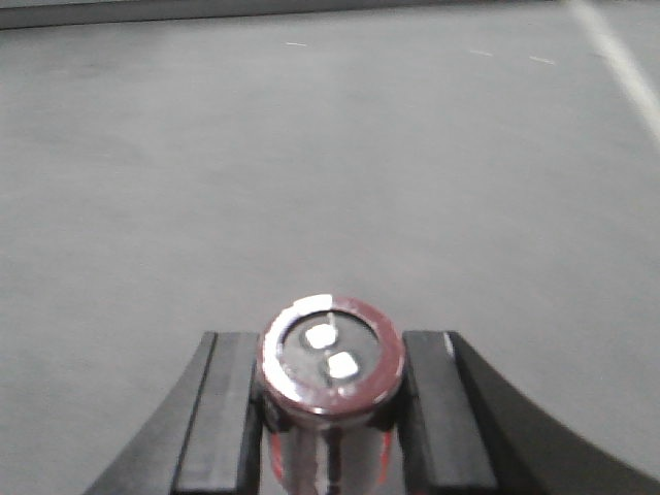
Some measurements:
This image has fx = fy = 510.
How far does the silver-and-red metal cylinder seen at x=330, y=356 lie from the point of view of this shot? 99 mm
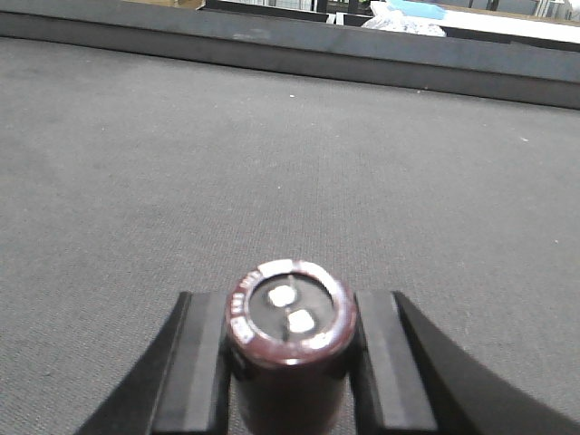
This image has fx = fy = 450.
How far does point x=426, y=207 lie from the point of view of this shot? 426 mm
